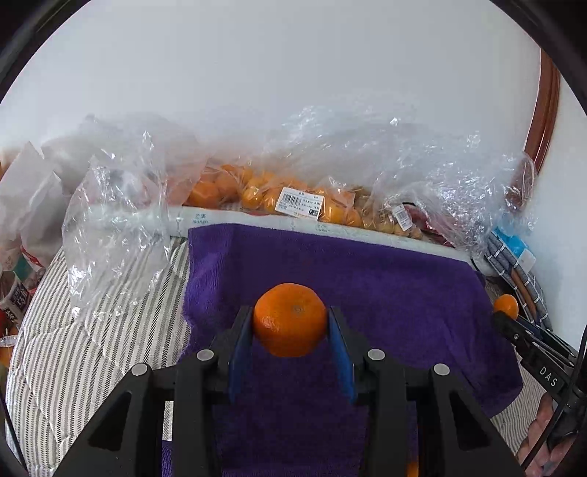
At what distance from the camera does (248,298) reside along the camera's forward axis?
7.23 inches

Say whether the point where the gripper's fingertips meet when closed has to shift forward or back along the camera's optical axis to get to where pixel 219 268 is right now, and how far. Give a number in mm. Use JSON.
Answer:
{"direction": "forward", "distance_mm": 41}

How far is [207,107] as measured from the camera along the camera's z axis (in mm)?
266

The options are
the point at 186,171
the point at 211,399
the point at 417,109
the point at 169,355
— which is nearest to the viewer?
the point at 211,399

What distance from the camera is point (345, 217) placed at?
0.283 m

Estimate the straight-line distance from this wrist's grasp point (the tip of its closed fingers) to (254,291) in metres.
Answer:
0.067

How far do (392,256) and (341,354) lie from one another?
0.186m

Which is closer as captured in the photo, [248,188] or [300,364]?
[300,364]

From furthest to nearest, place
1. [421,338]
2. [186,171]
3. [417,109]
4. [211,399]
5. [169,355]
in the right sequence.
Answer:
[417,109], [186,171], [421,338], [169,355], [211,399]

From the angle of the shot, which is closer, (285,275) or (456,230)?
(285,275)

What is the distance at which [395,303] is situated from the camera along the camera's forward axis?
21.7 cm

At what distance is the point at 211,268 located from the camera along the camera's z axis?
0.172 metres

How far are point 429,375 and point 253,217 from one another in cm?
20.8

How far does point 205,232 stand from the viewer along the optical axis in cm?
19.5

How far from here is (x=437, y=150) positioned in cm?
28.0

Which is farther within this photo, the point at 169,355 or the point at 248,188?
the point at 248,188

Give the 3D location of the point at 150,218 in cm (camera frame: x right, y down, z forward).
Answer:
(-13.6, -3.5, 18.7)

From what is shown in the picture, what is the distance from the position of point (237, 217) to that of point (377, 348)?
184 mm

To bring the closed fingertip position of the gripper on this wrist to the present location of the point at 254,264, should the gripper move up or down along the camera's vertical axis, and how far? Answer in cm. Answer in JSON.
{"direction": "up", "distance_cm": 2.6}

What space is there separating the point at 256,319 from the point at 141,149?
0.499 feet

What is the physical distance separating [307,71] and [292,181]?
0.175 m

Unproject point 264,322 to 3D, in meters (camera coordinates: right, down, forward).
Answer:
(-0.012, 0.033, 0.105)

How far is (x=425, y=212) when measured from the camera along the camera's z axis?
0.929 ft

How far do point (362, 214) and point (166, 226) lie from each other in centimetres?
25.0

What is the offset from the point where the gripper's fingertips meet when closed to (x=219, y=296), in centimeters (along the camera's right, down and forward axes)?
(-5.0, -0.5, 2.2)

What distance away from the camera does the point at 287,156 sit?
30.3 centimetres

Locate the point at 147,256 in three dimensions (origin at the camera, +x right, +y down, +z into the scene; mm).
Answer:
(-153, 2, 207)
